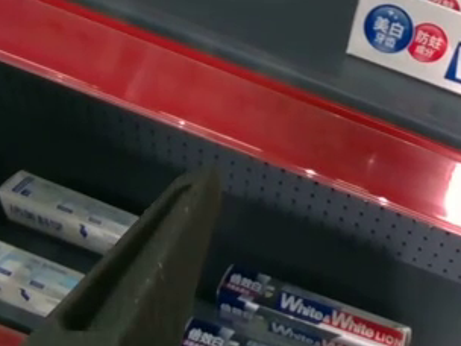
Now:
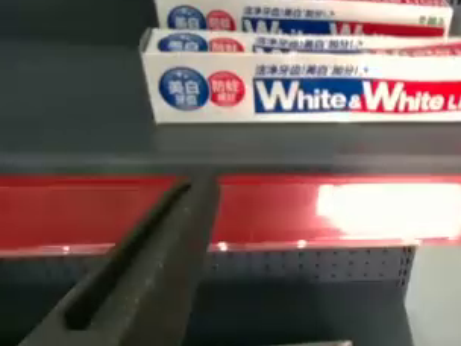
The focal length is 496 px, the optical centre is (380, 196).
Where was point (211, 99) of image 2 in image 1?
[409, 48]
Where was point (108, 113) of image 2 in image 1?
[304, 27]
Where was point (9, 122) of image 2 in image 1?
[218, 4]
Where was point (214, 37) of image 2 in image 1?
out of view
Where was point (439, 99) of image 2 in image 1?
out of view
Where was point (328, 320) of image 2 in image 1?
[396, 300]
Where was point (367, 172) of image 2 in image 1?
out of view
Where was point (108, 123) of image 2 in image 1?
[303, 37]
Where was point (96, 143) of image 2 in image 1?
[289, 52]
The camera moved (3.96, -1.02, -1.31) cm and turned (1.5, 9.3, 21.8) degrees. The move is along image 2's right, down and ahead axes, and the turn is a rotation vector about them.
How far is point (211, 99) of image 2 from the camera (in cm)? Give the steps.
Same point in image 1: (409, 48)
Lens distortion: small
Without the rotation = (409, 48) rotated by (-1.5, -9.3, -21.8) degrees = (275, 75)
Disparity in x = 275 - 211 = 64 px
Pixels from centre = 275 - 380 = -105 px
Depth = (focal length * move right - pixels from centre * move ahead) / disparity = (496 * 3.96 - (-105) * (-1.31)) / 64 = (1964.16 - 137.55) / 64 = 1826.61 / 64 = 28.5 cm
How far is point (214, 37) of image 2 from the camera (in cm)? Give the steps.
Same point in image 1: out of view, so can't triangulate
Estimated depth ~ 28.8 cm
